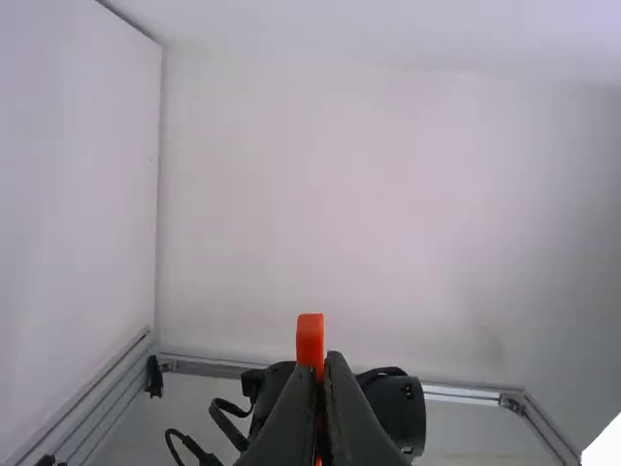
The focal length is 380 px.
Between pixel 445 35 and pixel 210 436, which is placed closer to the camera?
pixel 445 35

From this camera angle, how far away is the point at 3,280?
0.484 m

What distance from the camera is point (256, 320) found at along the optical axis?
0.996m

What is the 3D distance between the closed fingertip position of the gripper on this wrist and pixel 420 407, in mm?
209

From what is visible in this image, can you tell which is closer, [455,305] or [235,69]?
[235,69]

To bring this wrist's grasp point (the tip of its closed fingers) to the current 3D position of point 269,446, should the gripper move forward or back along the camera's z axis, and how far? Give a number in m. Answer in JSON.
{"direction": "back", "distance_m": 0.039}

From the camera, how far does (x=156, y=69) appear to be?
0.857 metres

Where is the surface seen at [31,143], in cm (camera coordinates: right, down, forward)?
(-38.9, -12.7, 50.8)

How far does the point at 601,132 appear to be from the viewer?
0.900m

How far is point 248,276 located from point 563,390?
2.945ft

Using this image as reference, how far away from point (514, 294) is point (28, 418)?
102.9cm

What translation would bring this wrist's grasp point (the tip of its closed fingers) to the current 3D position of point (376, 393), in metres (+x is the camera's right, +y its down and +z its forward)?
(0.041, 0.078, 0.177)

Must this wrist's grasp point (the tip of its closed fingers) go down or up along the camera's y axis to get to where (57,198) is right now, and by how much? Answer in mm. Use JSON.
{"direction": "up", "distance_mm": 93}

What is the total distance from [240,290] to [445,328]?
1.789 ft

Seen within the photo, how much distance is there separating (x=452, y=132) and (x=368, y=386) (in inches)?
30.51

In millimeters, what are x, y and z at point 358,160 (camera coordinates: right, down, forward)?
(96, -184, 916)

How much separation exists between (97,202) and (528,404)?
1.099m

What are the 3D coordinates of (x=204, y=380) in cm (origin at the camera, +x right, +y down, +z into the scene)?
(-31.3, 39.1, 102.9)

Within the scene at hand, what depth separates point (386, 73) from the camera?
0.879 metres

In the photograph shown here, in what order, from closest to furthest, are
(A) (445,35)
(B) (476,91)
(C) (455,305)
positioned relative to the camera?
(A) (445,35)
(B) (476,91)
(C) (455,305)

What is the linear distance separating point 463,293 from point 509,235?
0.186 metres

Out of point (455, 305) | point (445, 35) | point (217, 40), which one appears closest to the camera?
point (445, 35)

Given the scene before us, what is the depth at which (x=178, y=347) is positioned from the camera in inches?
39.81

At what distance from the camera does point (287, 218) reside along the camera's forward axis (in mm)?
946

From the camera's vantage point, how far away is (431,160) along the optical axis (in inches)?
35.96

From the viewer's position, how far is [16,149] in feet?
1.589
